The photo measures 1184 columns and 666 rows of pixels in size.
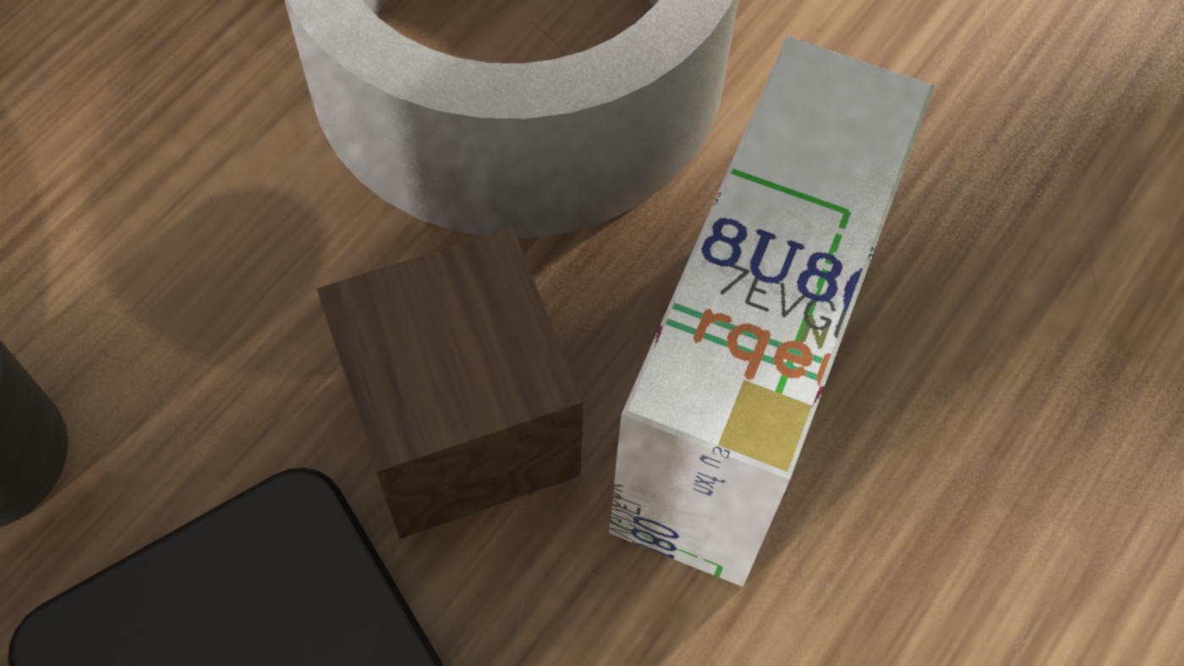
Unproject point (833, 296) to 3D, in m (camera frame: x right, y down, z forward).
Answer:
(0.042, -0.006, 0.240)

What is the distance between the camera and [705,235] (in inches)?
9.65

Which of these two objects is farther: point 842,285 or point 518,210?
point 518,210

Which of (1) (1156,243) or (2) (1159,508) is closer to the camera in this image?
(2) (1159,508)

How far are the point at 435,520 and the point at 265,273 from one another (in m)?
0.073

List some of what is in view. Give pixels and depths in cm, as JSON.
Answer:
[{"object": "cube", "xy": [457, 380], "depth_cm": 26.0}]

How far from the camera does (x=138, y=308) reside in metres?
0.310

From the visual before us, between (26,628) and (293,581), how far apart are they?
0.171 feet

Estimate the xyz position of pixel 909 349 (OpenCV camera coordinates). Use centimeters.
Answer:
(7.1, 0.4, 31.0)

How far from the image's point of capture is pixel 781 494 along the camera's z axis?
0.233m

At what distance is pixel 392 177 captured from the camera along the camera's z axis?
31.1 centimetres

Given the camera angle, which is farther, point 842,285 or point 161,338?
point 161,338

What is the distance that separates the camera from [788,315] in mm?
238

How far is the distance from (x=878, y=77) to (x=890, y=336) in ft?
0.234

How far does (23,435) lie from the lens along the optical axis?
0.271 metres

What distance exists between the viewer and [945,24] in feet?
1.149

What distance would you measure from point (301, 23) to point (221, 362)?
7.6 cm

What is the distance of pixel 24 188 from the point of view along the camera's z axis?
1.061 feet
